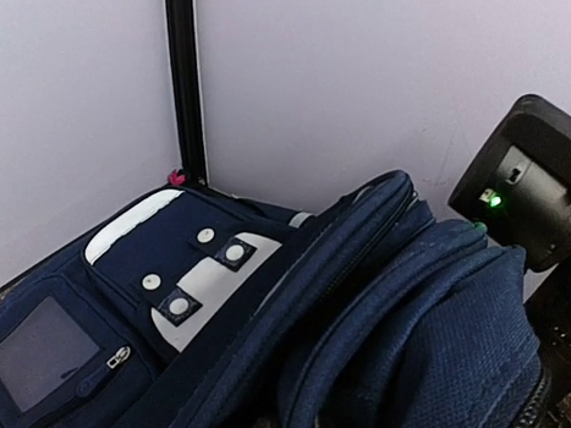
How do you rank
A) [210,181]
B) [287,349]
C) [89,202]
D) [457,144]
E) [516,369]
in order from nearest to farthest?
[516,369]
[287,349]
[457,144]
[89,202]
[210,181]

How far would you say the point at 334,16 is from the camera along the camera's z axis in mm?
444

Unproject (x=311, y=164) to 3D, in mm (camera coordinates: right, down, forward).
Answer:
(35, -67, 570)

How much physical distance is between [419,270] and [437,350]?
0.020 m

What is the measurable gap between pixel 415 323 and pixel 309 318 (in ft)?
0.080

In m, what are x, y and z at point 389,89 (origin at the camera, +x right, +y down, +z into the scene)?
(0.117, -0.139, 0.449)

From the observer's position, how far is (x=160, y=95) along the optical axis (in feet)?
2.010

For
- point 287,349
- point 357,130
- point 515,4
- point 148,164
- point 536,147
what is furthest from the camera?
point 148,164

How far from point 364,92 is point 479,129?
139 millimetres

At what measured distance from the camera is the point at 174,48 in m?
0.585

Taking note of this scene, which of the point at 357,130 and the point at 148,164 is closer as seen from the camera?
the point at 357,130

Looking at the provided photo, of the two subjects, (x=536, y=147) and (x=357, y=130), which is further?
(x=357, y=130)

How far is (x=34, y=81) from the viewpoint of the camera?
0.433 meters

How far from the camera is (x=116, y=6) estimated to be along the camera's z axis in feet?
1.594

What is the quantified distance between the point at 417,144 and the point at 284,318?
1.349 feet

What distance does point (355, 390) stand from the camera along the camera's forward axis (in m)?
0.083

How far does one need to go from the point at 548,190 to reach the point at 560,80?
0.254m

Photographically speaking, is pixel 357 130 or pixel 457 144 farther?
pixel 357 130

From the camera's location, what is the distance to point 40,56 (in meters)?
0.427

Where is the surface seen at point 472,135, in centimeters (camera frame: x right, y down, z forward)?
(20.0, -8.4, 41.3)

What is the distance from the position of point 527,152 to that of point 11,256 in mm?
574

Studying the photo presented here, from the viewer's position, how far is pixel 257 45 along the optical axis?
529mm

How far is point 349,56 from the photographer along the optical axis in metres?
0.459
